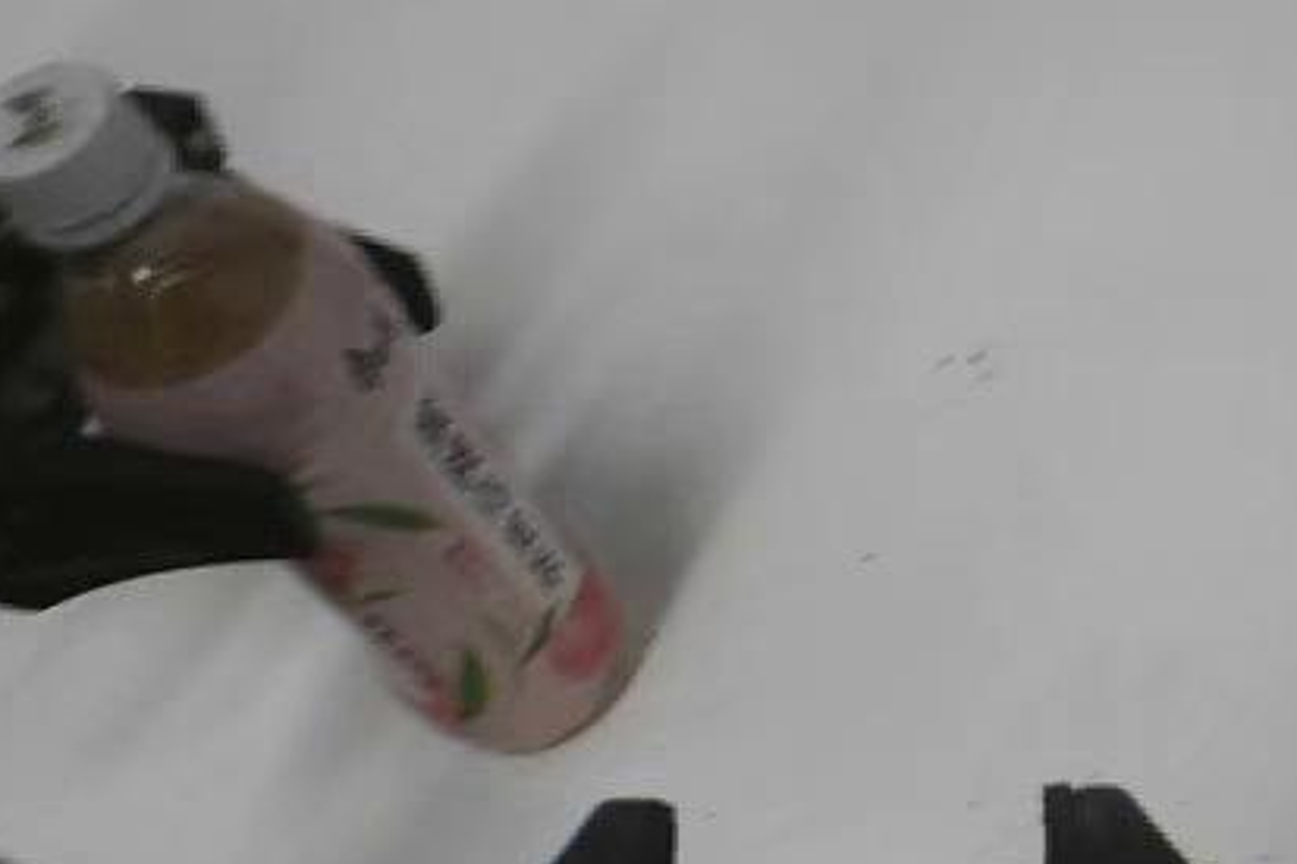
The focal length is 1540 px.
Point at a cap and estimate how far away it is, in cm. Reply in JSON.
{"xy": [58, 152], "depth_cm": 28.0}
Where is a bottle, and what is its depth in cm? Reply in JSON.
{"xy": [412, 482], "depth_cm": 35.6}
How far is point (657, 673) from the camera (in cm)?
45.2
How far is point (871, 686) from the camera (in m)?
0.437
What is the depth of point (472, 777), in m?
0.444
